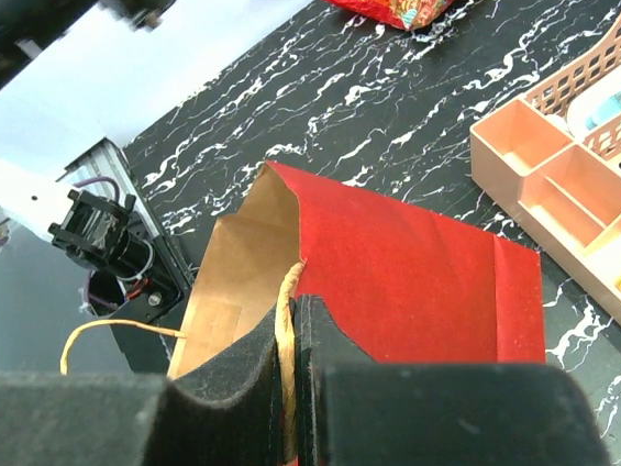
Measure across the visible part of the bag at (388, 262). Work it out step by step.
Real size ≈ 30.2 cm
Edges: (199, 270), (537, 256)
Apparent size = √((537 - 199)² + (270 - 256)²) = 338 px
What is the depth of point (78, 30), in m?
0.652
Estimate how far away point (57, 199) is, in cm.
49.6
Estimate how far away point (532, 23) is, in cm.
60.8
